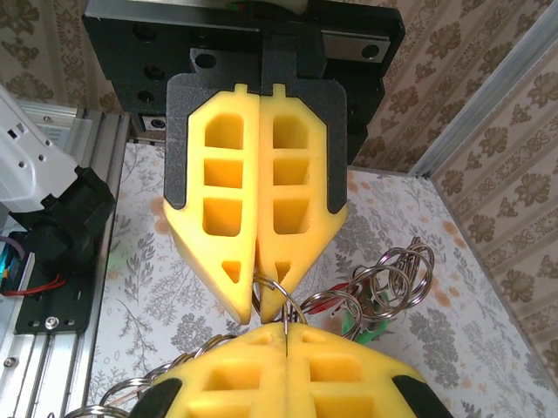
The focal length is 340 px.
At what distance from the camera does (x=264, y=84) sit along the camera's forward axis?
0.339ft

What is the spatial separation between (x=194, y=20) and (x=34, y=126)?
0.949ft

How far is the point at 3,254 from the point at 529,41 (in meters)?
0.95

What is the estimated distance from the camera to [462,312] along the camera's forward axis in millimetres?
614

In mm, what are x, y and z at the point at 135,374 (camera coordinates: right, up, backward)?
(-169, -192, -390)

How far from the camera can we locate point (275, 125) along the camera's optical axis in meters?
0.10

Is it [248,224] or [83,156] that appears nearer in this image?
[248,224]

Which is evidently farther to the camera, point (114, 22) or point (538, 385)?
point (538, 385)

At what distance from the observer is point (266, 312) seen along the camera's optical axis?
9.6cm

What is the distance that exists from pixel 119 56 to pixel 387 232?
642 mm

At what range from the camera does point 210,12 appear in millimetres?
109

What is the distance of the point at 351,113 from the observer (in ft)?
0.47

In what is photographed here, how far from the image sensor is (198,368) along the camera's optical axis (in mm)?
67

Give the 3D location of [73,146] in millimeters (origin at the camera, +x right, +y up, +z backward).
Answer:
(-347, 103, -562)

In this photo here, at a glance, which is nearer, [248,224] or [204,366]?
[204,366]

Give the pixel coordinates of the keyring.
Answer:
(277, 292)

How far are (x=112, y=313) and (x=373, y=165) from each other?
0.69 metres

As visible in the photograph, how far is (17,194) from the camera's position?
12.17 inches
